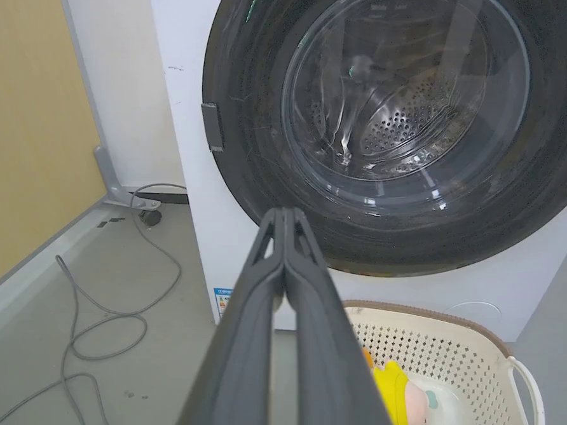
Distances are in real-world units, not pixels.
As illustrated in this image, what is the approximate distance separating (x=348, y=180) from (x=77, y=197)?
0.87 metres

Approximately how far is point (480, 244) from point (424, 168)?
13.5 cm

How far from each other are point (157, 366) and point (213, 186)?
1.329 feet

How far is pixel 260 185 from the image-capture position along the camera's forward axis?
0.44 m

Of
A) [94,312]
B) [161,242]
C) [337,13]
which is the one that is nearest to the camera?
[337,13]

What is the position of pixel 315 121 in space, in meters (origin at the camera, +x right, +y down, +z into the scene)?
(0.046, -0.132, 0.444)

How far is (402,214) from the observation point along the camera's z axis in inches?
18.54

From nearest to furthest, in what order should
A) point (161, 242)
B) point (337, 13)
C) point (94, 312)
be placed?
point (337, 13), point (94, 312), point (161, 242)

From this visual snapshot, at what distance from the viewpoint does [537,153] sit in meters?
0.36

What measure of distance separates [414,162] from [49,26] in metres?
0.95

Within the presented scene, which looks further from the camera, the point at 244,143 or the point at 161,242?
the point at 161,242

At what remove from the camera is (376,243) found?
0.47 meters

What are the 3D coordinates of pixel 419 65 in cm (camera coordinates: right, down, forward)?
(17.7, -19.1, 39.0)

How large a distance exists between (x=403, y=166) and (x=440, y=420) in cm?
42.5

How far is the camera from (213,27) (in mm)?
336

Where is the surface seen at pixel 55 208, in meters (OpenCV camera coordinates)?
(-0.647, -0.011, 0.883)

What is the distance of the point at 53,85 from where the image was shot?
32.16 inches

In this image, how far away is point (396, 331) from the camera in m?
0.55

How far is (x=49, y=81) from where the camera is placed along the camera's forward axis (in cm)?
80.0

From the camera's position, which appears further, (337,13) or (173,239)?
(173,239)

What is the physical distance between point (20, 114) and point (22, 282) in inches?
16.87

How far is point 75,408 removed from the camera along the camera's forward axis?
56.7 cm

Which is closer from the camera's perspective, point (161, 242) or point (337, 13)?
point (337, 13)
